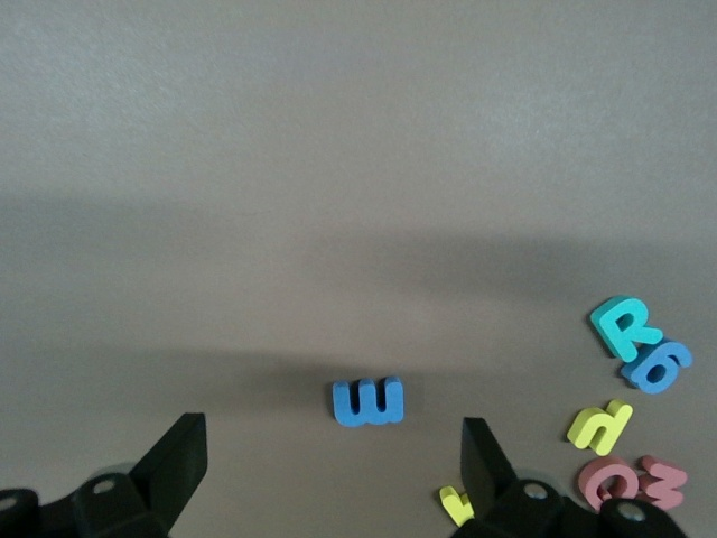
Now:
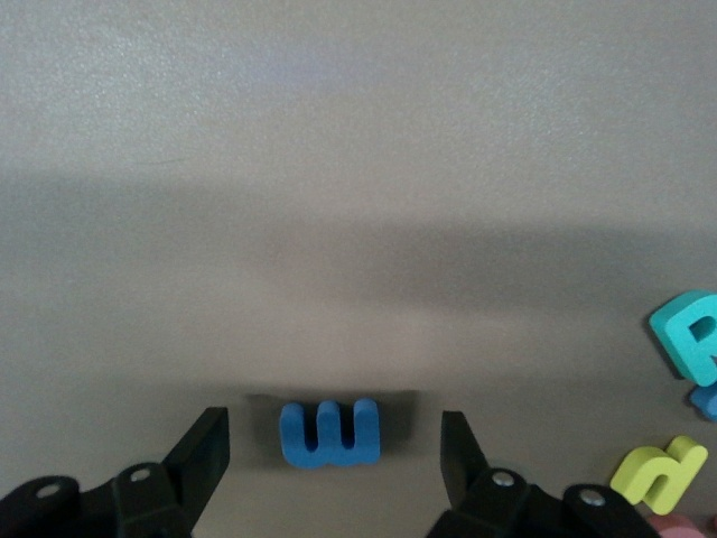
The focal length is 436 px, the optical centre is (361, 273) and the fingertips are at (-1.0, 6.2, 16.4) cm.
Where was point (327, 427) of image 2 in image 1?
[366, 397]
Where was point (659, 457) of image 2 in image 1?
[599, 414]
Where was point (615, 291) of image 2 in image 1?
[565, 296]
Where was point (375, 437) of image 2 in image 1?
[400, 403]
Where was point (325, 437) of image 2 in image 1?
[365, 404]
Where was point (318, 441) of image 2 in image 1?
[360, 406]
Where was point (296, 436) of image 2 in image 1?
[344, 403]
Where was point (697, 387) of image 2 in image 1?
[624, 363]
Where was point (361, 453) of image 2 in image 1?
[390, 414]
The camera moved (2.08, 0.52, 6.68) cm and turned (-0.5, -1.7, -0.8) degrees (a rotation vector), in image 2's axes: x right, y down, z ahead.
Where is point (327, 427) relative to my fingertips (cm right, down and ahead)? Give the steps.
In image 1: (366, 397)
Lens distortion: small
Without the rotation = (366, 397) rotated by (0.5, 1.7, 0.8) degrees = (377, 393)
Shift in x = 377 − 327 = 50 px
Pixels from centre = 377 − 361 = 16 px
Depth = (focal length × move right − pixels from centre × move ahead) ÷ shift = (436 × 2.08 − 16 × 6.68) ÷ 50 = (906.88 − 106.88) ÷ 50 = 800 ÷ 50 = 16.0 cm
Right of the camera = (x − centre x) × depth ÷ focal length = (327 − 361) × 16.0 ÷ 436 = -1.2 cm
Down from the camera = (y − centre y) × depth ÷ focal length = (427 − 273) × 16.0 ÷ 436 = 5.7 cm
From the fingertips = (right, down, depth) − fingertips = (-1.2, 5.7, 16.0) − (-1.0, 6.2, 16.4) = (-0.2, -0.5, -0.4) cm
Would closing now pinch that exact spot? yes
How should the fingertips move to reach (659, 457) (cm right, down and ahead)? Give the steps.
In image 1: (599, 414)
Lens distortion: small
Without the rotation = (599, 414) rotated by (0.5, 1.7, 0.8) degrees = (613, 416)
Shift in x = 613 − 659 = -46 px
Pixels from centre = 613 − 361 = 252 px
Depth = (focal length × move right − pixels from centre × move ahead) ÷ shift = (436 × 2.08 − 252 × 6.68) ÷ (-46) = (906.88 − 1683.36) ÷ (-46) = -776.48 ÷ (-46) = 16.9 cm
Right of the camera ≈ 11.7 cm
Down from the camera ≈ 7.2 cm
From the fingertips = (right, down, depth) − fingertips = (11.7, 7.2, 16.9) − (-1.0, 6.2, 16.4) = (12.7, 1.0, 0.5) cm
Would closing now pinch that exact spot? no
